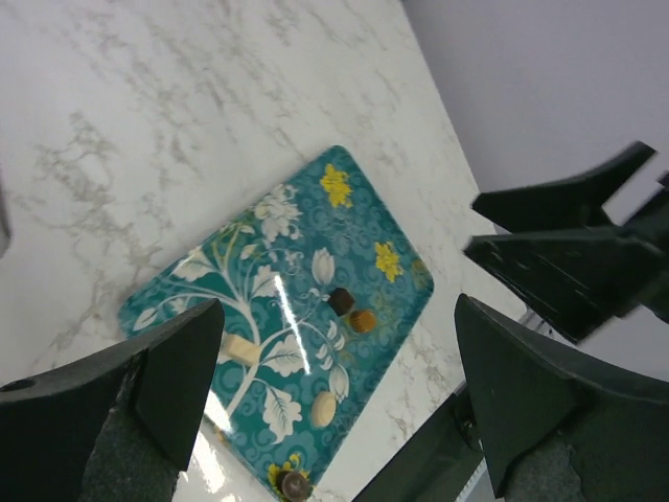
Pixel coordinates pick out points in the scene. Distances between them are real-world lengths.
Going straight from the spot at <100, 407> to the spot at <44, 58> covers 42.6 centimeters.
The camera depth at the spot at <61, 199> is 35.0 centimeters.
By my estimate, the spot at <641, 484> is 6.0 centimeters from the camera.
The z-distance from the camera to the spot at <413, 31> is 83.1 centimeters.
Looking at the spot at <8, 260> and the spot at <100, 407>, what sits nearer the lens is the spot at <100, 407>.
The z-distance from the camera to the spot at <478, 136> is 86.0 centimeters.
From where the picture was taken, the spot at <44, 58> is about 37.0 centimeters away.
